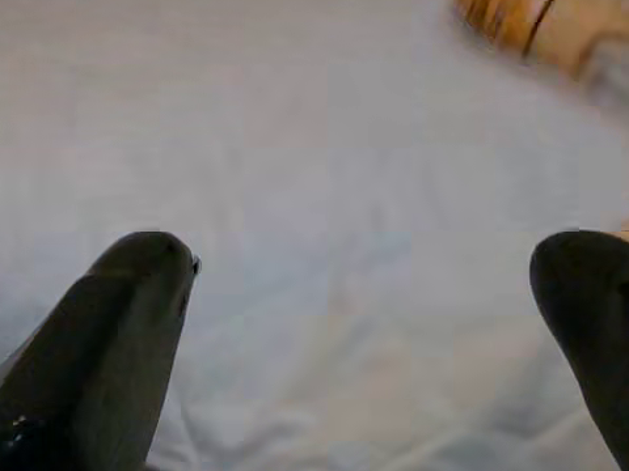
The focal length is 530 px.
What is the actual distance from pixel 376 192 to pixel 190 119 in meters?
0.170

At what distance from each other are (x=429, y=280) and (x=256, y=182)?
127mm

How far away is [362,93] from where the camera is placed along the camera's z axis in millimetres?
417

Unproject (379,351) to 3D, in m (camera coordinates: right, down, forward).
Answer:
(0.029, 0.053, 0.248)

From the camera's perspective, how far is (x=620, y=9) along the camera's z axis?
0.384 m

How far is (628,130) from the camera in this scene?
1.107ft

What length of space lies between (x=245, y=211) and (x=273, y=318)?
0.243 ft

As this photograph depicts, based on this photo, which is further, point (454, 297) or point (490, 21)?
point (490, 21)

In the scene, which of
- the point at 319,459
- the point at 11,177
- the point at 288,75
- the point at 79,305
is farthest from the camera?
the point at 288,75

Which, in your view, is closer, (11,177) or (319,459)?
(319,459)

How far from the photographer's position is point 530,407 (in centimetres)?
22.5

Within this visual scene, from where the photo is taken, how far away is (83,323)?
0.068m

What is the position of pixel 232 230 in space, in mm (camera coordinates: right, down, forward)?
(-46, -3, 304)

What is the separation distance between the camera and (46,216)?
330mm

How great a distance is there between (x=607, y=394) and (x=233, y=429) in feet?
0.643

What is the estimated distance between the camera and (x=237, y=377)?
25.8cm

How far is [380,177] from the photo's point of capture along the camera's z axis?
1.064 feet

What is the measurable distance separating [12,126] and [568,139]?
1.312 feet

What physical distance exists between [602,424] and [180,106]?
389mm

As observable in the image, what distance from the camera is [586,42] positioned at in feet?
1.321

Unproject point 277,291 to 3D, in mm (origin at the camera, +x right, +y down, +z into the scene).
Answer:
(-19, 28, 276)

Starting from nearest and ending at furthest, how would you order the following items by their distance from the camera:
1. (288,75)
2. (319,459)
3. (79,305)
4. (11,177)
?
(79,305), (319,459), (11,177), (288,75)
